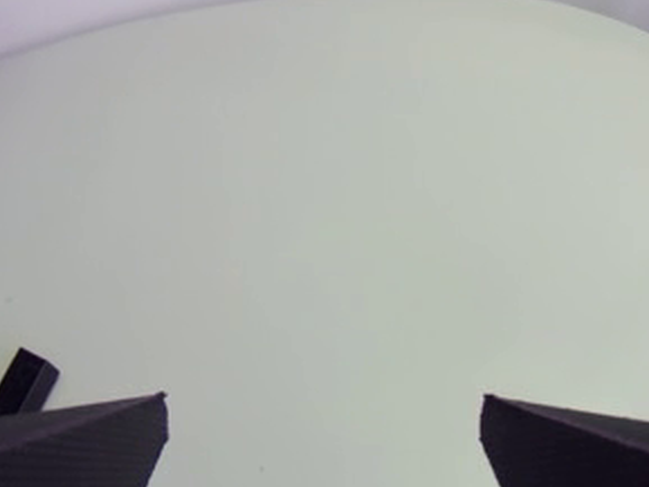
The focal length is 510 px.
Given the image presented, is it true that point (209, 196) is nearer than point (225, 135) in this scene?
Yes

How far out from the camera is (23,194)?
456mm

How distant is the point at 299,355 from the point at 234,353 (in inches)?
1.72

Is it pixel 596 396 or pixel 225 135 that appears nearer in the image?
pixel 596 396

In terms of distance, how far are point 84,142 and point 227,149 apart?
0.566ft

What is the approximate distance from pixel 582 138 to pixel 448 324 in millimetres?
242

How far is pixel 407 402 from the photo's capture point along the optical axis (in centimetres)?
29.5

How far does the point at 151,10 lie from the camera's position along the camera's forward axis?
670 mm

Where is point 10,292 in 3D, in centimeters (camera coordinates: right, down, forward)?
(-27.0, 3.8, 37.9)

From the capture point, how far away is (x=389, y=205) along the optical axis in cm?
39.4

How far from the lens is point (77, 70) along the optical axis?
59.8 centimetres

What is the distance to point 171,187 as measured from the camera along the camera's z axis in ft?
1.413

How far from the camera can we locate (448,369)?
1.005 ft

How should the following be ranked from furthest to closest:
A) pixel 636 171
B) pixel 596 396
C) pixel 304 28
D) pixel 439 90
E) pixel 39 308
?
pixel 304 28
pixel 439 90
pixel 636 171
pixel 39 308
pixel 596 396

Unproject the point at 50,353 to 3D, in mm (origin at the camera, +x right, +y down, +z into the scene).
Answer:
(-206, 80, 339)

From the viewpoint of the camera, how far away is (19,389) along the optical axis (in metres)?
0.297

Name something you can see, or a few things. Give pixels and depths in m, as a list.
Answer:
- black brick (28, 380): 0.301 m

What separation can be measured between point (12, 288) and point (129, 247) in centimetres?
11.6
